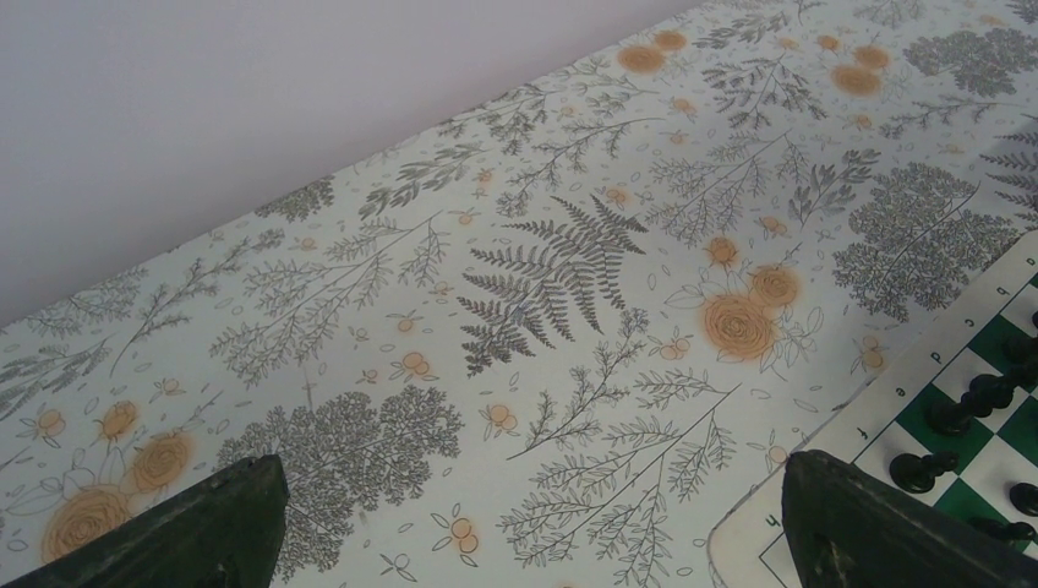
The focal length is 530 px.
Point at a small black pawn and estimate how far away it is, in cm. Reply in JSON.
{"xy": [1014, 532], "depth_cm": 25.1}
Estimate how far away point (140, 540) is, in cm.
6.3
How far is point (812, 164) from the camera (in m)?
0.39
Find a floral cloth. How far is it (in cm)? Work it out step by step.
Pixel: (535, 330)
Edge pixels: (78, 293), (957, 293)
Apparent size = 957 - 78 = 879 px
Physical size ≈ 55.8 cm
Depth = focal length · physical size / apparent size = 530 · 55.8 / 879 = 33.6 cm
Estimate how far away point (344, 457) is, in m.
0.28
